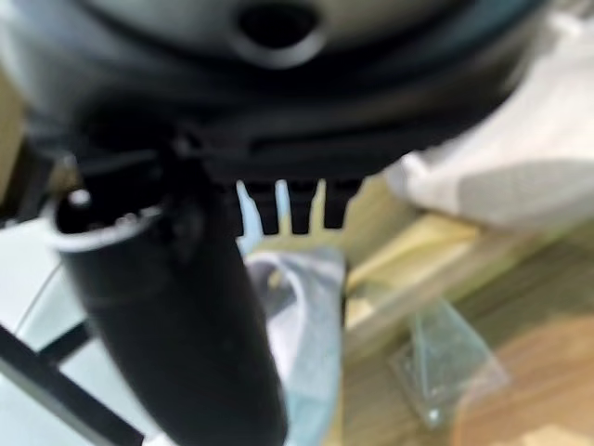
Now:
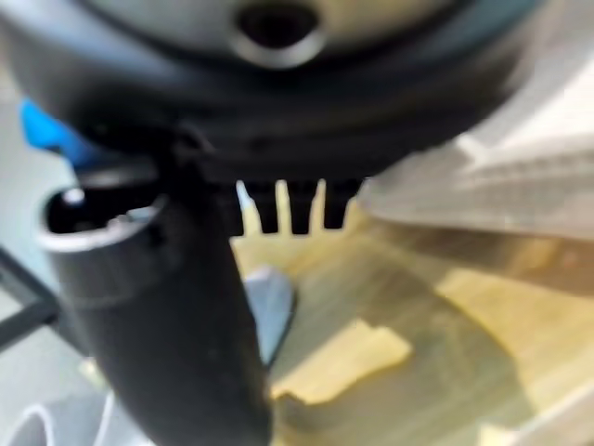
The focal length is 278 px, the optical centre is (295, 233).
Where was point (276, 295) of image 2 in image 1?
[333, 247]
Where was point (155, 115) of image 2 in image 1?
on the gripper
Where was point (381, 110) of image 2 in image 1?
on the gripper
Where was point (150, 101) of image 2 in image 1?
on the gripper
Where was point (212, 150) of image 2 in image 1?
on the gripper
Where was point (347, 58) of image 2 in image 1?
on the gripper
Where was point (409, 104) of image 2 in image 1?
on the gripper
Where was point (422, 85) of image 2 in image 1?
on the gripper
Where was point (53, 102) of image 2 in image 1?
on the gripper
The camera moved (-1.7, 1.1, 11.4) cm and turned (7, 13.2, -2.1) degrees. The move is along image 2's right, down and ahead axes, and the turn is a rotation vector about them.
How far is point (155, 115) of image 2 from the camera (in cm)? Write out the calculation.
Match in image 1: it moves with the camera, so can't triangulate
Estimated depth ≈ 4.7 cm
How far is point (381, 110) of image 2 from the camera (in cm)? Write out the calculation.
Match in image 1: it moves with the camera, so can't triangulate
Estimated depth ≈ 4.8 cm
